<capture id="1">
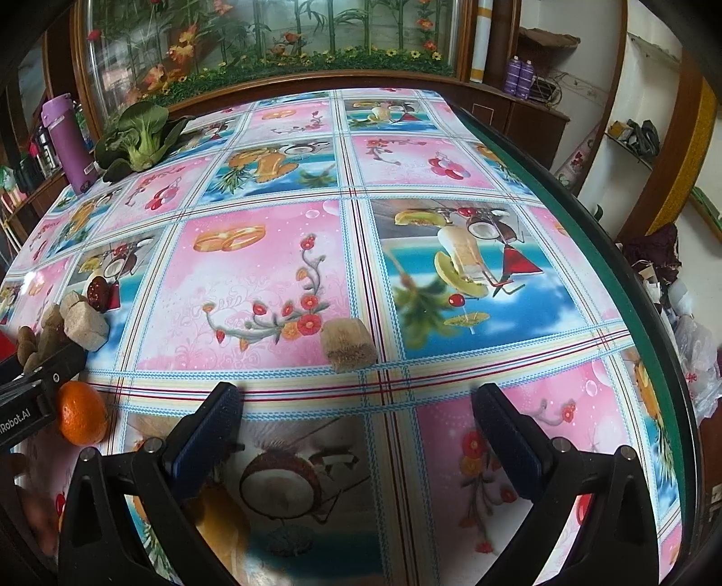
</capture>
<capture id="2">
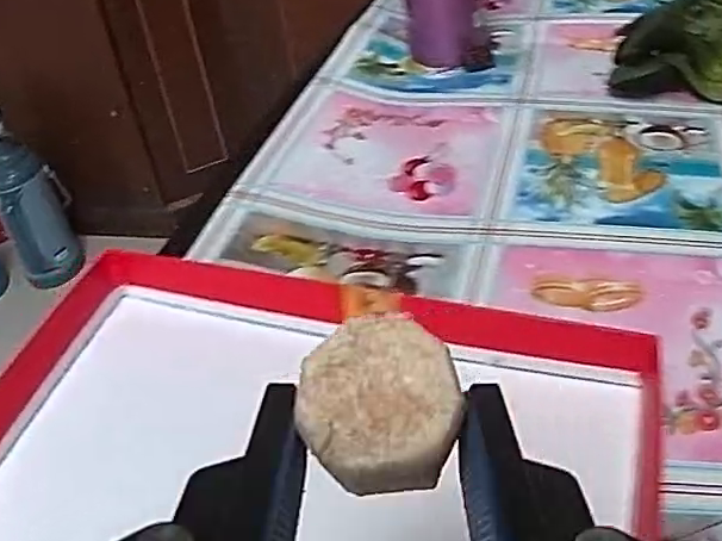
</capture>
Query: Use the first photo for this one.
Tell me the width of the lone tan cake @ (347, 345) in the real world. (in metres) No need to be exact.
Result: 0.02 meters.
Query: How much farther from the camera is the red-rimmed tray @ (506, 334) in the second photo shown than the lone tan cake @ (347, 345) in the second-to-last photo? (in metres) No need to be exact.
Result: 0.20 meters.
